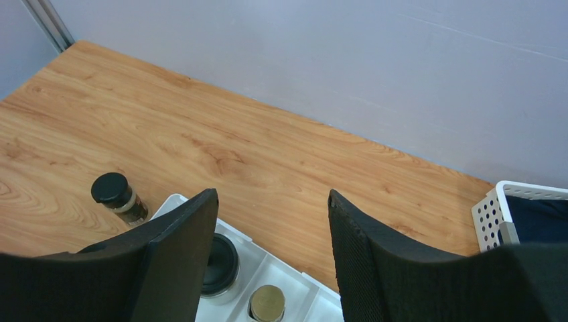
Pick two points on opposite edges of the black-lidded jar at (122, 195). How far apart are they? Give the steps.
Actual size ≈ 3.8 cm
Endpoints: (112, 211), (129, 186)
Size in the image = sqrt((129 - 112)^2 + (211 - 186)^2) = 30 px
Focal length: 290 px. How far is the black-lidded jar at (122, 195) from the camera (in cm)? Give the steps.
Distance from the camera = focal length * actual size / size in the image = 290 * 3.8 / 30 = 36.7 cm
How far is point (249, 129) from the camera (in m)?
0.53
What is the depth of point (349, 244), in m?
0.09
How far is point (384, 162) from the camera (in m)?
0.52
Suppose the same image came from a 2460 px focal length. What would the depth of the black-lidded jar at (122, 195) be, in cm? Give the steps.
Distance from the camera = focal length * actual size / size in the image = 2460 * 3.8 / 30 = 311.6 cm
